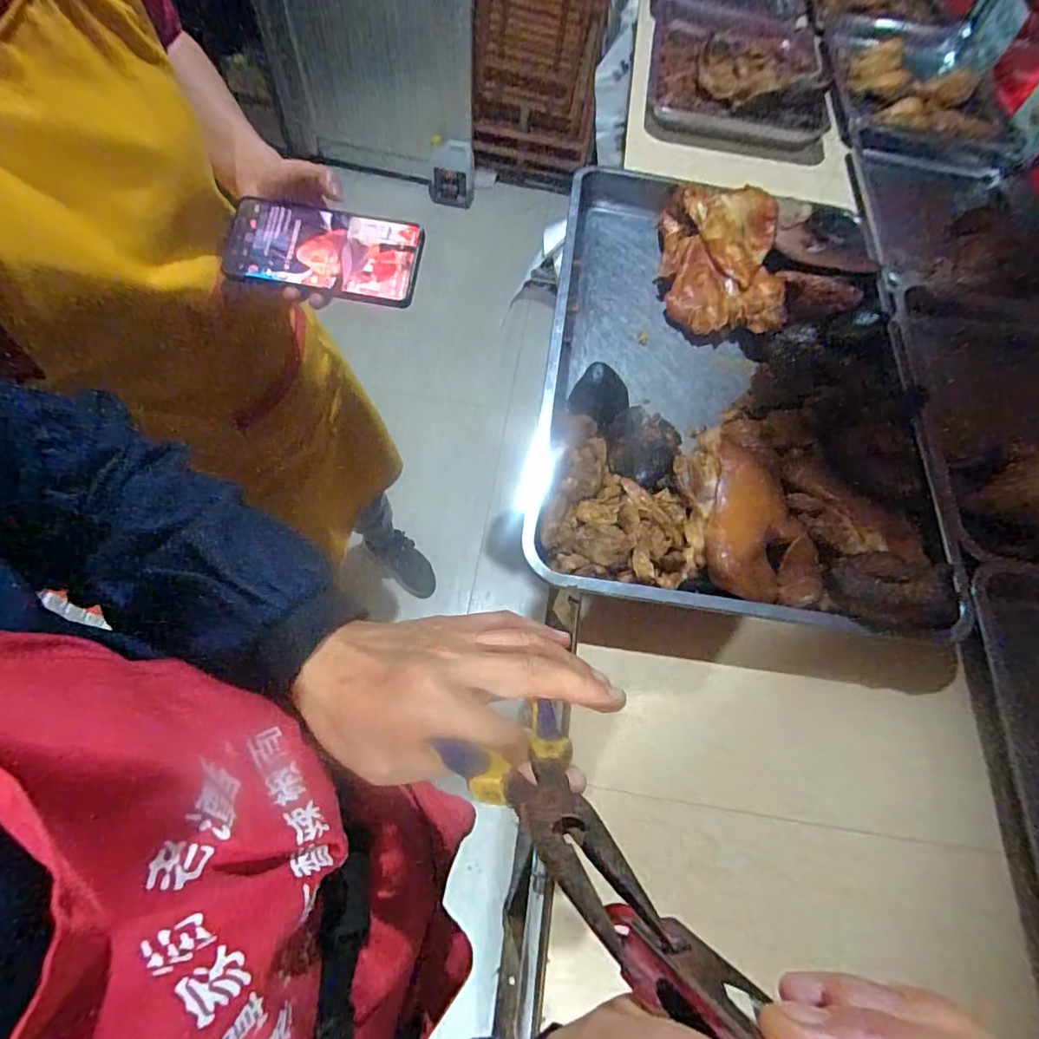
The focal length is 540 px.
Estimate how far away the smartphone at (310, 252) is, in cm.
46.2
